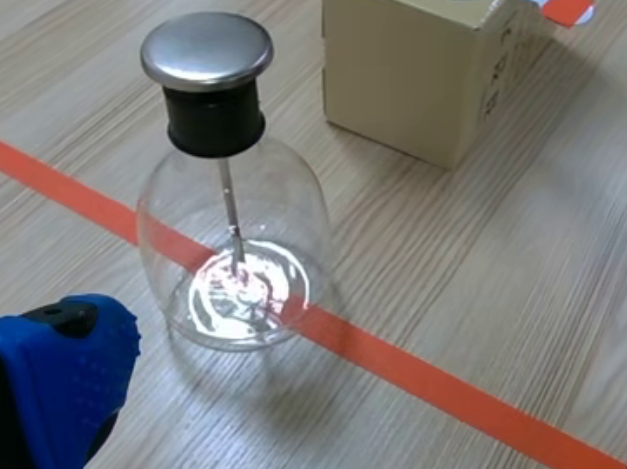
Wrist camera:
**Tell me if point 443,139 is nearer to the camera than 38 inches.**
yes

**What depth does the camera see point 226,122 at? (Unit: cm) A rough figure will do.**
27 centimeters

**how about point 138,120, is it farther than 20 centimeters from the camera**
yes

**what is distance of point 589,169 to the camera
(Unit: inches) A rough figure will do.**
17 inches

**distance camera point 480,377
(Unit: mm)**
338 millimeters

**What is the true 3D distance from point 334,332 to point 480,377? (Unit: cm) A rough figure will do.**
8 centimeters

